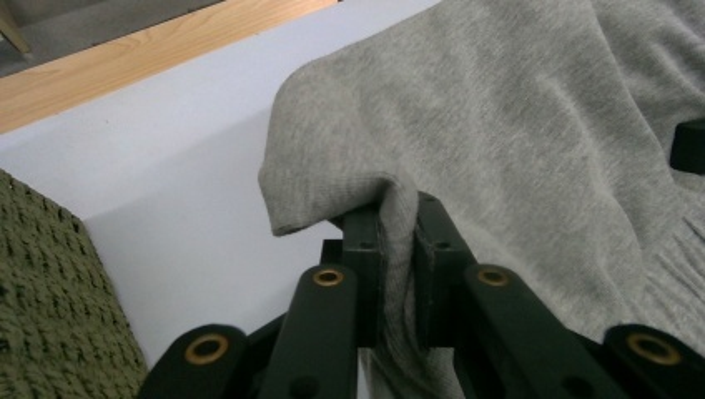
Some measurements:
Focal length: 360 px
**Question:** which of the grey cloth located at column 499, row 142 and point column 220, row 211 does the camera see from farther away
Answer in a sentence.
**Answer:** Looking at the grey cloth located at column 499, row 142 and point column 220, row 211, the one further back is point column 220, row 211.

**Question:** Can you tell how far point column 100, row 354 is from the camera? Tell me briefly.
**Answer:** Point column 100, row 354 sits 19.0 centimetres from the camera.

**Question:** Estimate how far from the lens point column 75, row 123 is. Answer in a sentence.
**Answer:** Looking through the camera, point column 75, row 123 is about 31.5 centimetres away.

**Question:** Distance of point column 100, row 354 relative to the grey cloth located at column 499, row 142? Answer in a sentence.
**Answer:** In the real scene, the grey cloth located at column 499, row 142 and point column 100, row 354 are separated by 22.2 centimetres, point to point.

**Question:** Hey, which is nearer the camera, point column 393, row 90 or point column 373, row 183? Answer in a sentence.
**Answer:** In the depth comparison of point column 393, row 90 and point column 373, row 183, the closer one is point column 373, row 183.

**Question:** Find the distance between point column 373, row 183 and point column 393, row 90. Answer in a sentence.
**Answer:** The direct distance between point column 373, row 183 and point column 393, row 90 works out to 4.3 centimetres.

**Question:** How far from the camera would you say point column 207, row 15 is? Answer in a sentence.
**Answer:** The image puts point column 207, row 15 at a depth of 41.6 centimetres.

